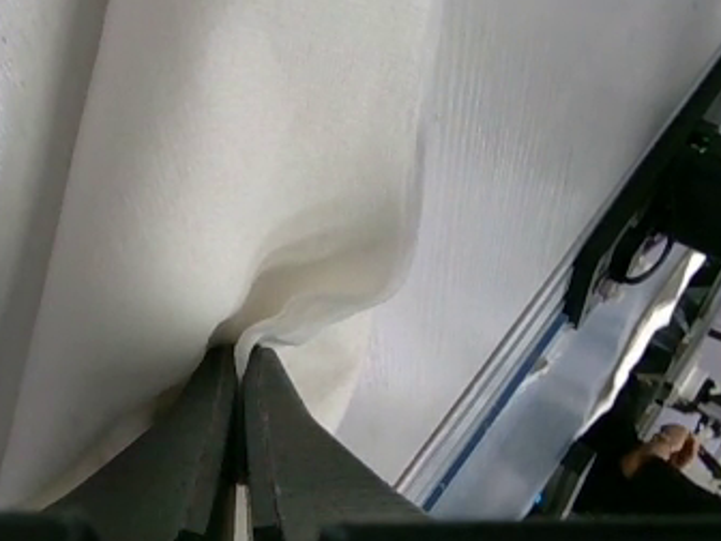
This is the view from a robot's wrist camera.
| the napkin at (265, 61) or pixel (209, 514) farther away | napkin at (265, 61) |
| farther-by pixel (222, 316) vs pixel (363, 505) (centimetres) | 5.0 |
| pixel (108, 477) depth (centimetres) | 8.6 |
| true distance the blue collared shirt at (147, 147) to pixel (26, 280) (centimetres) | No blue collared shirt in view |
